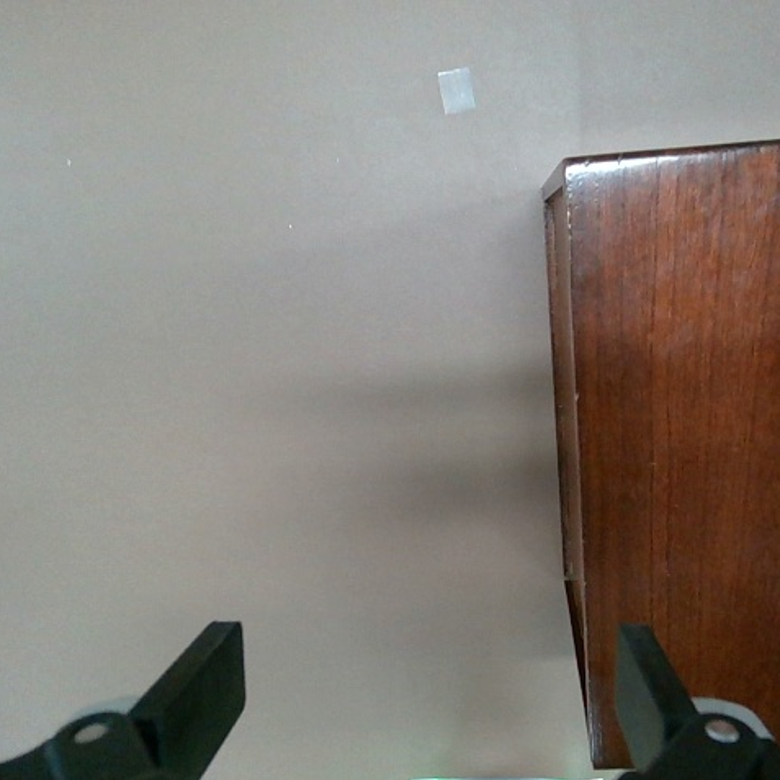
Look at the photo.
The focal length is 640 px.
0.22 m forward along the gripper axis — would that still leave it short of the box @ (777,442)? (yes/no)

no

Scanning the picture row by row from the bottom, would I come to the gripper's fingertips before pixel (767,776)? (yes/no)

No.

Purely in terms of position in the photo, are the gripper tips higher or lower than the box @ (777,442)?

The gripper tips are lower in the photo.

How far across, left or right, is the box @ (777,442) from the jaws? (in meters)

Approximately 0.164 m right.

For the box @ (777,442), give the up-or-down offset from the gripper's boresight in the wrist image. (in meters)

Offset is 0.027 m up.

